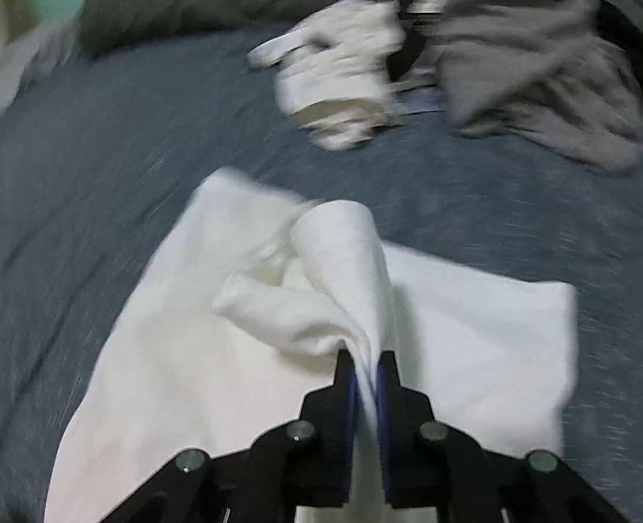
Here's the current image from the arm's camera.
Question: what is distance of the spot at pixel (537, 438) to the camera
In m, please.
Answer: 0.125

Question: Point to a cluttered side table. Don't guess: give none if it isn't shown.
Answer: none

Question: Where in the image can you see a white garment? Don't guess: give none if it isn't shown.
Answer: (164, 366)

